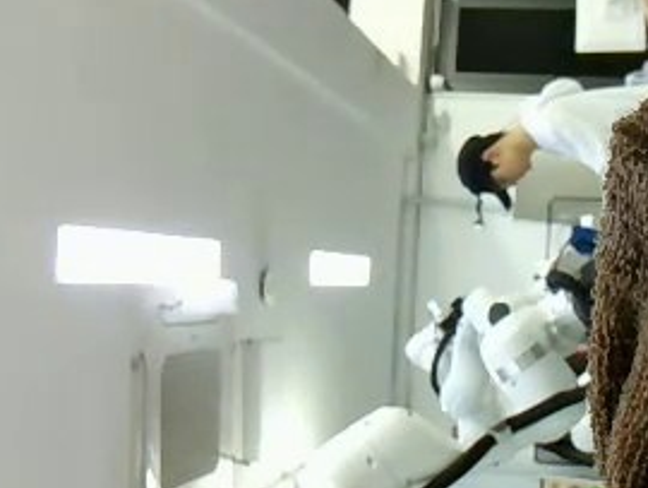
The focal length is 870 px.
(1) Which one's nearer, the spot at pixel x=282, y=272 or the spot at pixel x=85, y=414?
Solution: The spot at pixel x=85, y=414.
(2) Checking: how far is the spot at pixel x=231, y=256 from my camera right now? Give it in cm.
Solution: 354 centimeters.
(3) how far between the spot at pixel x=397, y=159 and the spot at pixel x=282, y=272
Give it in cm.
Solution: 194 centimeters.
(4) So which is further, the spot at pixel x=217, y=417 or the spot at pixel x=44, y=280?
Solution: The spot at pixel x=217, y=417.
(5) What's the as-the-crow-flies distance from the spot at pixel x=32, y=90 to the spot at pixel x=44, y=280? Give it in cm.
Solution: 52 centimeters.
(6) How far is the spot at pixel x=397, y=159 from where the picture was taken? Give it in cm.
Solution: 574 centimeters.
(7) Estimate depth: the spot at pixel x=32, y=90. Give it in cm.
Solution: 232 centimeters.
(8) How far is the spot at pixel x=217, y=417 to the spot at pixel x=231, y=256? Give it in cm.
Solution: 64 centimeters.
